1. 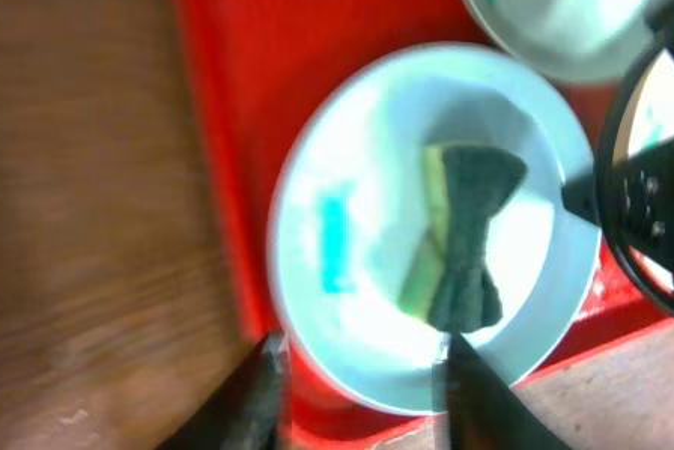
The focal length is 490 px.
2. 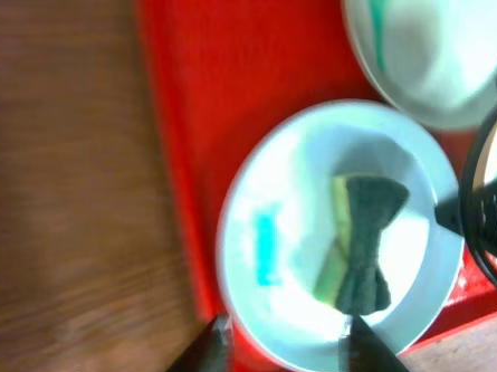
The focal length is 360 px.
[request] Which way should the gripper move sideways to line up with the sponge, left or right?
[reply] right
